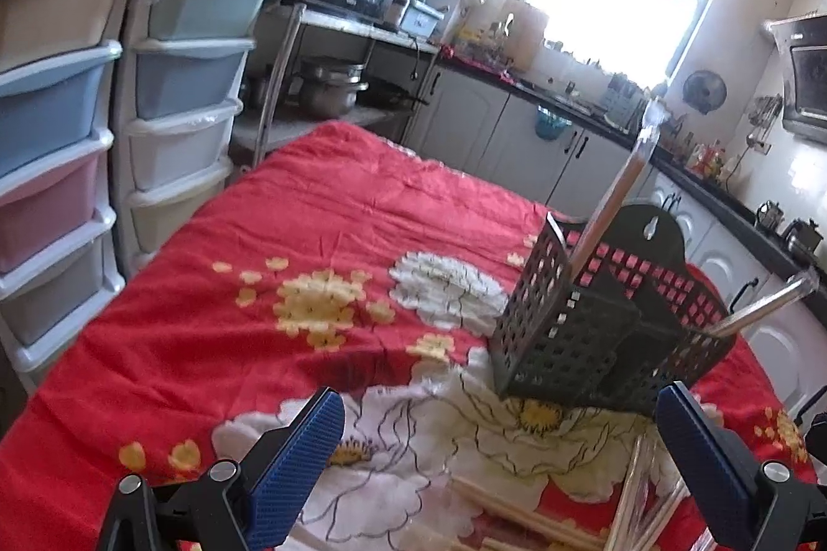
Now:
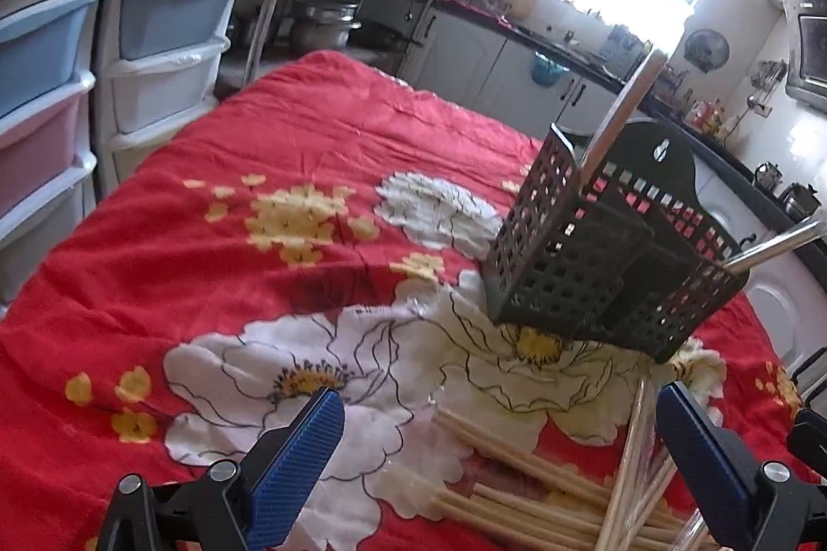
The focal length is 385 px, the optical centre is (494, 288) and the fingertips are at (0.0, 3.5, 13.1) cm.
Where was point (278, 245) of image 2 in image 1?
[305, 330]
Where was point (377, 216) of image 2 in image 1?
[392, 299]
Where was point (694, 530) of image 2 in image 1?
out of view
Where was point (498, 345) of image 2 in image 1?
[504, 418]
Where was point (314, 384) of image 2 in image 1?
[345, 456]
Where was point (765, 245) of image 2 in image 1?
[754, 307]
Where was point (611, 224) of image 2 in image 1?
[602, 306]
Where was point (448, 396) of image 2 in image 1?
[459, 465]
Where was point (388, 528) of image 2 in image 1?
out of view
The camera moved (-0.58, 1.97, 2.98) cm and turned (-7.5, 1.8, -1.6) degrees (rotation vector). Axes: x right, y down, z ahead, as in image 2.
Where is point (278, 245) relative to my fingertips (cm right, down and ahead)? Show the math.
Same point in image 1: (305, 330)
Lens distortion: too large to triangulate
Estimated depth ≈ 20.3 cm
Right of the camera ≈ -12.9 cm
Down from the camera ≈ -2.6 cm
From the fingertips = (right, down, depth) - fingertips = (-12.9, -2.6, 20.3) - (0.0, 3.5, 13.1) = (-12.9, -6.1, 7.2) cm
Between the fingers? no
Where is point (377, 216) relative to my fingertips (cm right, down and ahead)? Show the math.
Same point in image 1: (392, 299)
Lens distortion: too large to triangulate
Estimated depth ≈ 27.1 cm
Right of the camera ≈ -8.6 cm
Down from the camera ≈ -5.3 cm
From the fingertips = (right, down, depth) - fingertips = (-8.6, -5.3, 27.1) - (0.0, 3.5, 13.1) = (-8.6, -8.8, 14.0) cm
Between the fingers? no
